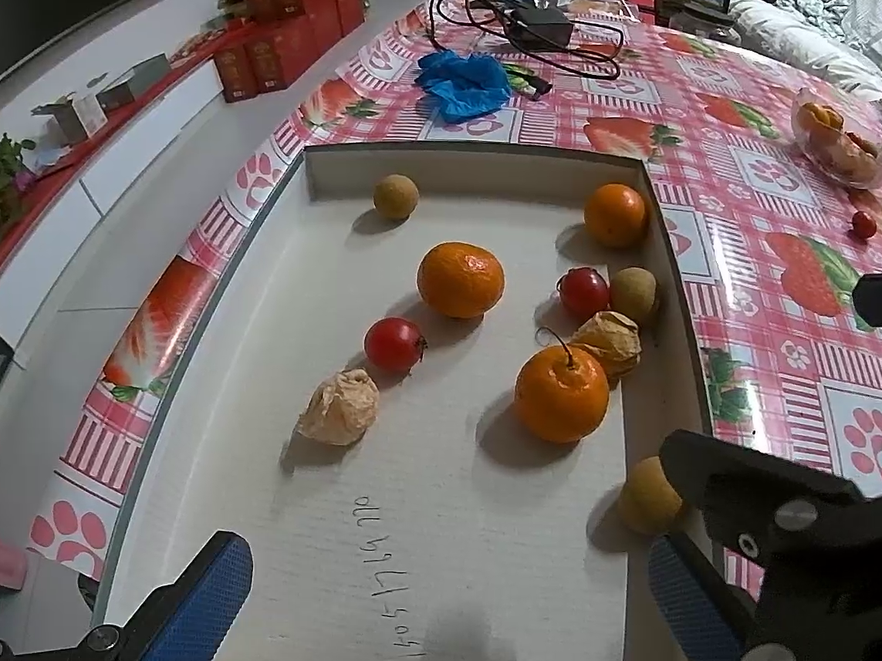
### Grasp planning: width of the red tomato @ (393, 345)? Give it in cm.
Approx. 2.5 cm.

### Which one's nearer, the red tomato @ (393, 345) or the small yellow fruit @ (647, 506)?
The small yellow fruit.

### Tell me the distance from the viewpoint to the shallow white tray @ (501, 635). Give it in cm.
Approx. 14.6 cm.

